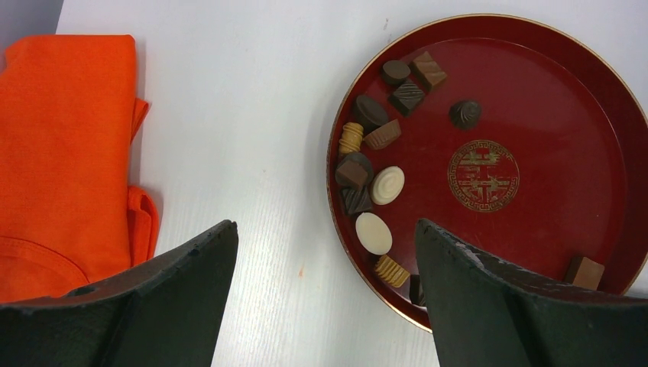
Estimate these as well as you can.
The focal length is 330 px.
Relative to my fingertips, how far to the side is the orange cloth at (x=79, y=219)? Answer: 21.9 centimeters left.
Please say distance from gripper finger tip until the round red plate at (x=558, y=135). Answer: 29.3 centimeters.
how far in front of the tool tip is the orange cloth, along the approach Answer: 8.1 centimeters.
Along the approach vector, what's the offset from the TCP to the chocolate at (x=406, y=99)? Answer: 17.8 centimeters.
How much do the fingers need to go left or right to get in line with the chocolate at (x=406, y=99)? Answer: 7.5 centimeters right.
